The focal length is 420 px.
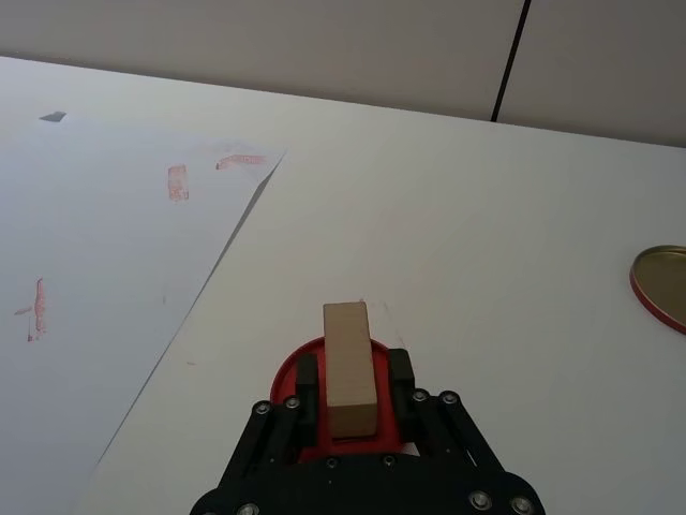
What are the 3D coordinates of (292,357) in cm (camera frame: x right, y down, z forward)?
(-2.2, 4.5, 19.0)

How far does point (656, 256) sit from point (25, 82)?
1.730ft

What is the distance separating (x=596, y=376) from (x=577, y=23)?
0.807 feet

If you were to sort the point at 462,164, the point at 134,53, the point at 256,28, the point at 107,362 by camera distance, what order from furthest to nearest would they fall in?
the point at 134,53
the point at 256,28
the point at 462,164
the point at 107,362

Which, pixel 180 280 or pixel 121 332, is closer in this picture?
pixel 121 332

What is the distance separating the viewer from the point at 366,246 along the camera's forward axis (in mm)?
257

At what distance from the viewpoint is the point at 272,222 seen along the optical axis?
0.271 m

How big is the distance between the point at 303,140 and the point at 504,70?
0.167 metres

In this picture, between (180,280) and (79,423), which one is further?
(180,280)

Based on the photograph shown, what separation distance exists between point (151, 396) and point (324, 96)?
0.972 ft

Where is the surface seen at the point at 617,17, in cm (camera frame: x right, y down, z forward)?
(18.9, -16.4, 28.6)

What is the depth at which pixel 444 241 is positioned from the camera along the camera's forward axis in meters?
0.260

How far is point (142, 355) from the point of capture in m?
0.202

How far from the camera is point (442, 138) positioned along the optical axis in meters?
0.338

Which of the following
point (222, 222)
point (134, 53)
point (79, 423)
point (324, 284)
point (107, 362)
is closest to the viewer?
point (79, 423)

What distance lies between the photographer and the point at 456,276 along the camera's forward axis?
0.789ft

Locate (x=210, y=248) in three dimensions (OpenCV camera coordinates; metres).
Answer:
(-0.079, -0.006, 0.254)

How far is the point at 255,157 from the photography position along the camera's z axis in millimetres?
320

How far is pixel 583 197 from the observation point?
291mm

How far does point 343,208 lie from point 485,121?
172 millimetres

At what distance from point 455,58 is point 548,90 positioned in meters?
0.079

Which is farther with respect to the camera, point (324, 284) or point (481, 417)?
point (324, 284)

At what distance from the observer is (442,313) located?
0.222 meters
